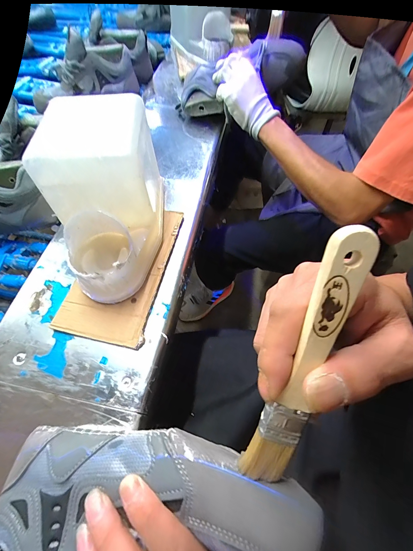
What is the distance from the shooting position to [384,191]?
1.340 ft

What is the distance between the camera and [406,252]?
148.2cm

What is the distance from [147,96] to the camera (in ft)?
2.337

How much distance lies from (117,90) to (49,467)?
80.6cm

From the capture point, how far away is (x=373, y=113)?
0.527 meters

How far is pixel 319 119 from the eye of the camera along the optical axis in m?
1.202

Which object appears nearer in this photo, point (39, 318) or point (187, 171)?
point (39, 318)

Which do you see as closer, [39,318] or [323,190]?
[39,318]

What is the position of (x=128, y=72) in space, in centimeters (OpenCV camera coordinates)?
(-20.2, -53.0, 67.2)

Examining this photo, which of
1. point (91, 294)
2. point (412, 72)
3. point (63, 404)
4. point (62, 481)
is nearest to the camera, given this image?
point (62, 481)

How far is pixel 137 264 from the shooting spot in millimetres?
362

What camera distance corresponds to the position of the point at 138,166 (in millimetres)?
318

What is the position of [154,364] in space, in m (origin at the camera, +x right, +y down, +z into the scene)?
(-0.067, 0.116, 0.334)

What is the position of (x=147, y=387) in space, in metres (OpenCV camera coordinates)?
(-0.074, 0.139, 0.320)

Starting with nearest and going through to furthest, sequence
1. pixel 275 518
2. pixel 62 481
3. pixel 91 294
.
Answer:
pixel 275 518 < pixel 62 481 < pixel 91 294

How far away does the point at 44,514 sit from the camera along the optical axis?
19.4 centimetres

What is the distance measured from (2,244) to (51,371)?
0.290m

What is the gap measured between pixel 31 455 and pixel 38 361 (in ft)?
0.446

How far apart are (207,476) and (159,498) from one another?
0.034 m

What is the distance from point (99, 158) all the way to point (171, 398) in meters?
0.389

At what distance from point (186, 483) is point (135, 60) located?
927 mm

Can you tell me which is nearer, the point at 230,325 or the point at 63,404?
the point at 63,404

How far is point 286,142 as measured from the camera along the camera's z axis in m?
0.501
